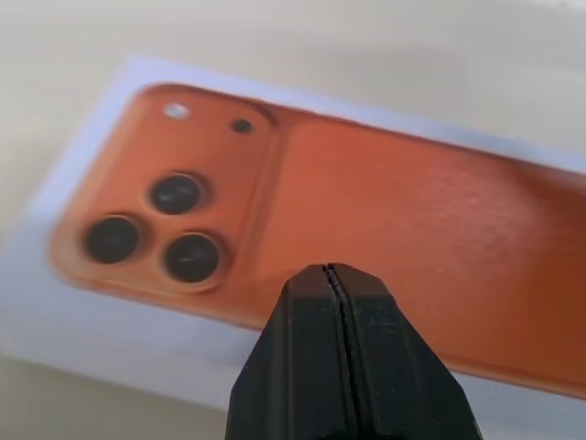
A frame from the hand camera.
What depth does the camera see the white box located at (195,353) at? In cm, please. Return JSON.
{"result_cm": 9.2}
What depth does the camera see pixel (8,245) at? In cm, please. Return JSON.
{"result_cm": 9.9}
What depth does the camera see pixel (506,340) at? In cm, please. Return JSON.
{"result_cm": 10.1}
